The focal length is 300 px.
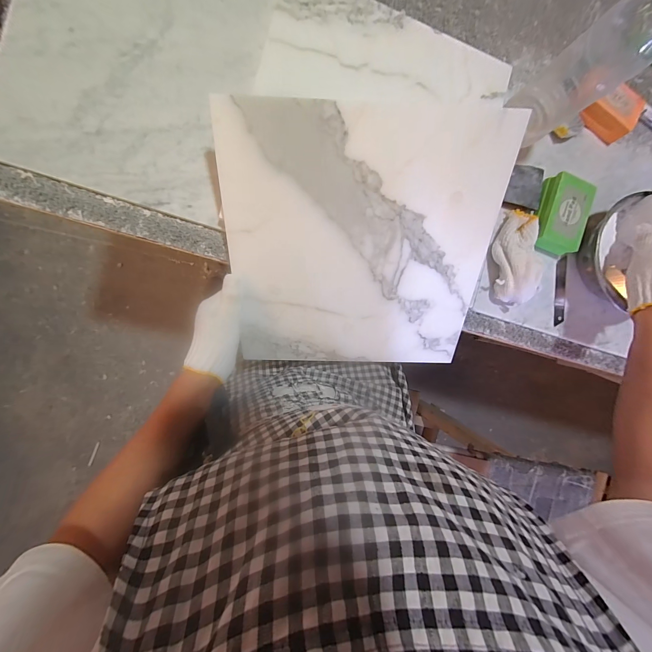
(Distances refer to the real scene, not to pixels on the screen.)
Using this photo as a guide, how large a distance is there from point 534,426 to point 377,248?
142.1 centimetres

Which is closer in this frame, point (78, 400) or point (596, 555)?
point (596, 555)

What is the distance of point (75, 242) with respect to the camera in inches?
39.41

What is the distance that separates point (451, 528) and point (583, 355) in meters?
0.453

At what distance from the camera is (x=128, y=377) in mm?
1037

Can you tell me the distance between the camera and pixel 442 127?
290mm

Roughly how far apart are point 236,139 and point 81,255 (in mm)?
1055

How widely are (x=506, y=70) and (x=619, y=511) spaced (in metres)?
0.503

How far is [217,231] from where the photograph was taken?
0.358m

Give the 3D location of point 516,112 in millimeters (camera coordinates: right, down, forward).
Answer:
(180, -202, 280)

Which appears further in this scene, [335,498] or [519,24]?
[519,24]

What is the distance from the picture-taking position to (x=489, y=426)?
1283 millimetres

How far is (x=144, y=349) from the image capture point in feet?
3.480

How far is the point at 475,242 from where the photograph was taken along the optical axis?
34.3 cm

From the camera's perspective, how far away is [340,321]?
397mm

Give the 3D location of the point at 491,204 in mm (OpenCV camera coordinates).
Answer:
(180, -133, 322)

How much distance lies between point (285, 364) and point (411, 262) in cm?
27.8

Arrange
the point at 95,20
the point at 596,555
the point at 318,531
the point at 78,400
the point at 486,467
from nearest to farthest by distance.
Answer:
the point at 318,531 → the point at 596,555 → the point at 95,20 → the point at 486,467 → the point at 78,400

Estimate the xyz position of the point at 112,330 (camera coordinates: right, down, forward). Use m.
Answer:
(-0.738, 0.017, 1.024)

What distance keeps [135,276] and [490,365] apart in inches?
54.42

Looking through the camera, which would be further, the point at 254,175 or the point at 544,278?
the point at 544,278

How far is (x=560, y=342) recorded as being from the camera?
1.464ft

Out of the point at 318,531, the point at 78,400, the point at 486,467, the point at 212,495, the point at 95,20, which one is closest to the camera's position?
the point at 318,531
